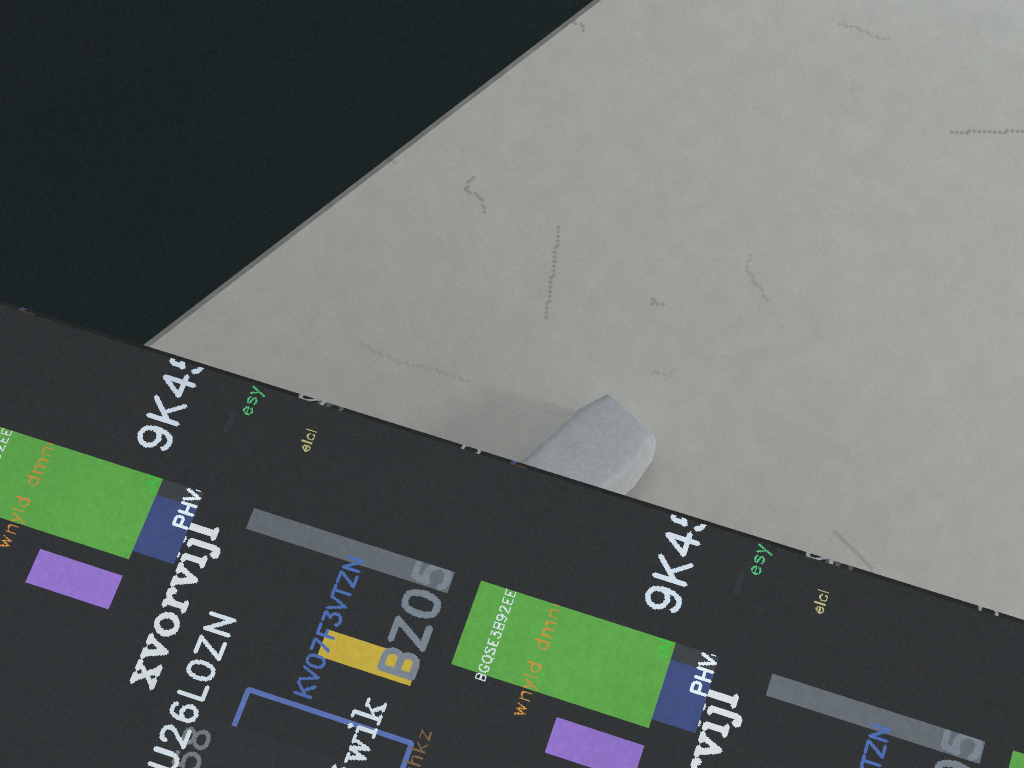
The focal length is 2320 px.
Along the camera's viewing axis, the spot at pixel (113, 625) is 25 cm out.
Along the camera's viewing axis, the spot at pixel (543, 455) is 42 cm out.
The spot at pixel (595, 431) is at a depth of 42 cm.
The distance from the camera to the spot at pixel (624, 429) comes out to 42 cm.
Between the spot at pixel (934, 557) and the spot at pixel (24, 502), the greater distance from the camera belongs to the spot at pixel (934, 557).
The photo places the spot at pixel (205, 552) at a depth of 25 cm.
